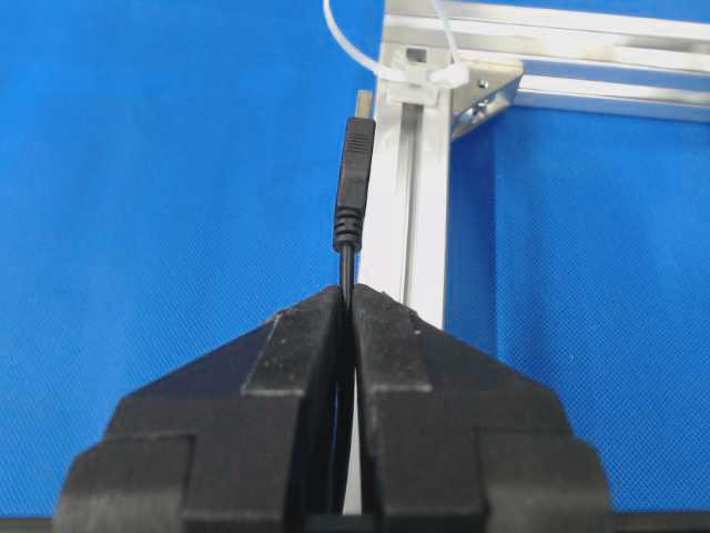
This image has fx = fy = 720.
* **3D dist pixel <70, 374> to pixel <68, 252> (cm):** 5
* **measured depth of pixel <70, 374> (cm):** 25
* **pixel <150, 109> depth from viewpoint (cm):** 31
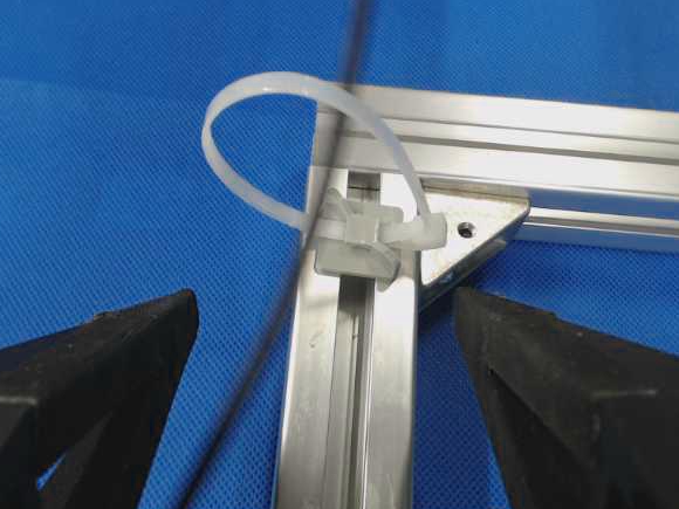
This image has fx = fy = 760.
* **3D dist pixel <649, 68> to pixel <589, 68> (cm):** 2
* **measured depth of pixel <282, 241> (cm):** 22
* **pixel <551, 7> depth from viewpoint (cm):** 27
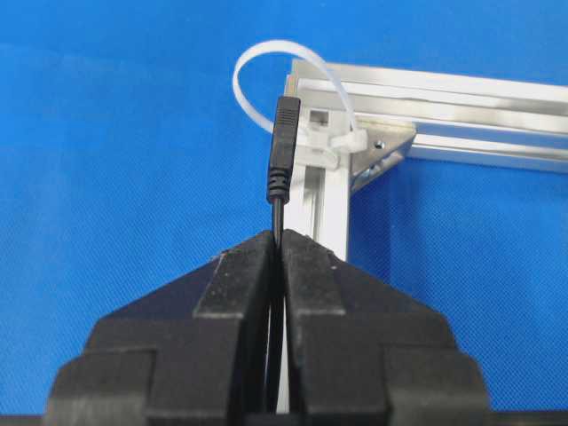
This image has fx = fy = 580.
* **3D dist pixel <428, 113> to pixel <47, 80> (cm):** 19
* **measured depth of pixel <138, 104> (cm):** 29
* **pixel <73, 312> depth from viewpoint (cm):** 23
